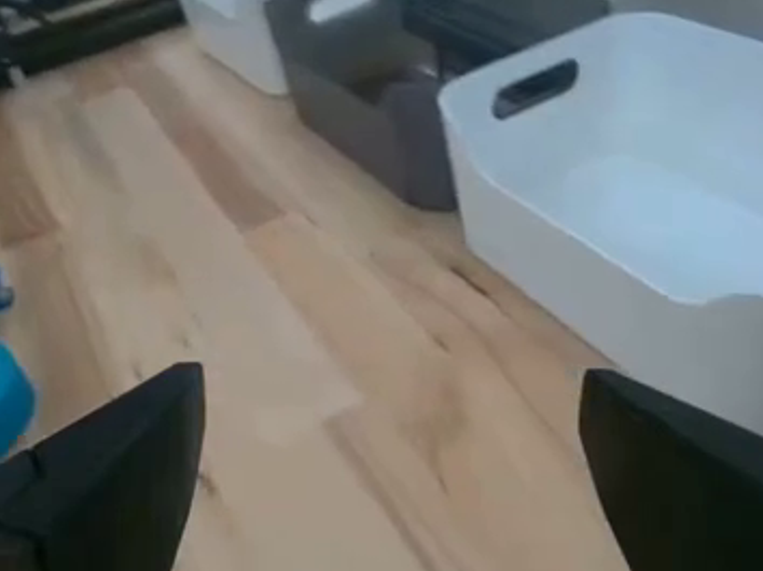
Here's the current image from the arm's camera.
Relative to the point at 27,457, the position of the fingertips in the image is higher.
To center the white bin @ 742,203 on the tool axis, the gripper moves 19.5 centimetres to the right and 3.3 centimetres down.
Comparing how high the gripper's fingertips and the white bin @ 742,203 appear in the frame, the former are lower.
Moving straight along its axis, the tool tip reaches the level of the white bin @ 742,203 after 24.4 centimetres.
